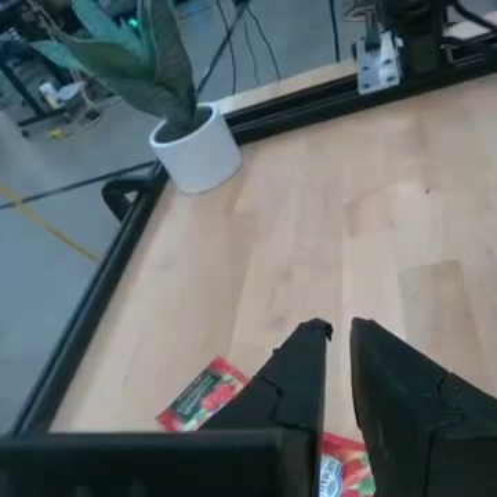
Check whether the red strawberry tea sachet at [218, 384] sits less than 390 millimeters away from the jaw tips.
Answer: yes
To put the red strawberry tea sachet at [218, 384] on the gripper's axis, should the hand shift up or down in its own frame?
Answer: down
